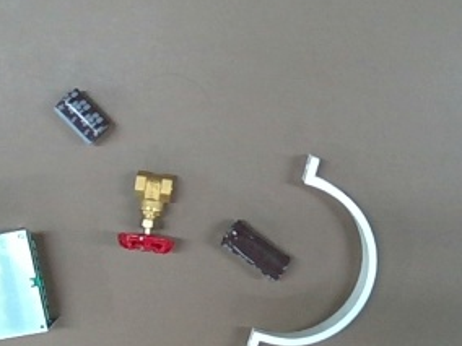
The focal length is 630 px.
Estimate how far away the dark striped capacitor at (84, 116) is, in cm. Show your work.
Actual size ≈ 5.0 cm
Opposite edges: (64, 96), (103, 135)
Apparent size = √((103 - 64)² + (135 - 96)²) = 55 px
Depth = focal length · actual size / apparent size = 630 · 5.0 / 55 = 57.3 cm
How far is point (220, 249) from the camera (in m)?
0.609
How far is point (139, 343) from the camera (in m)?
0.624
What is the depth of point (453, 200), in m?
0.591
